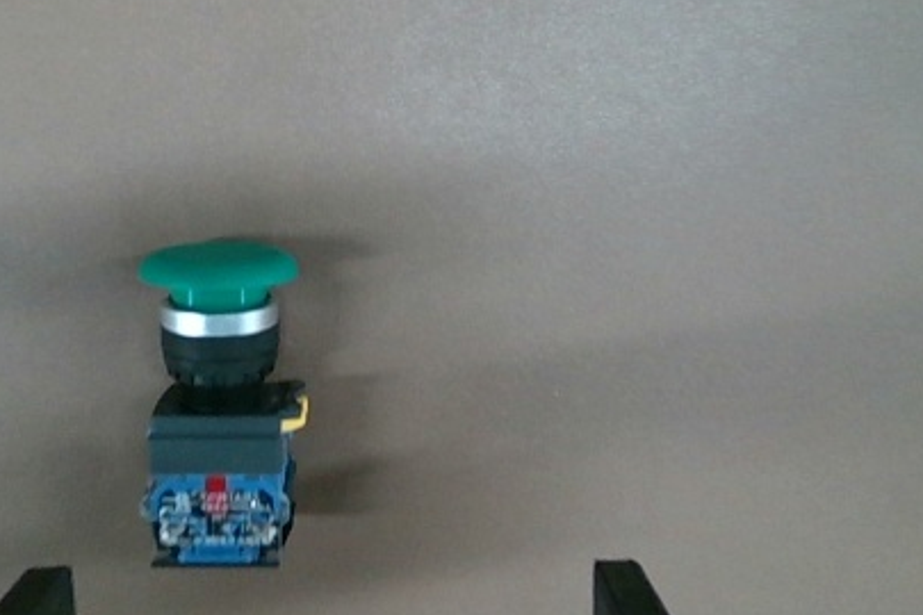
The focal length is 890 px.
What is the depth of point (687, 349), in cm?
24.3
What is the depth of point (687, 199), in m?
0.237
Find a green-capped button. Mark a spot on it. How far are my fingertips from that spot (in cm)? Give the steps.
Where the fingertips would meet: pixel (334, 579), depth ~ 16.4 cm
Green-capped button: pixel (217, 276), depth ~ 22.1 cm
Ahead = object depth - fingertip depth = 22.1 - 16.4 = 5.7 cm
Right of the fingertips ~ -3.3 cm
Down from the fingertips ~ -5.5 cm
Straight-line distance = sqrt(ahead**2 + right**2 + down**2) = sqrt(5.7**2 + (-3.3)**2 + (-5.5)**2) = 8.6 cm
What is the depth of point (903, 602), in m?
0.253
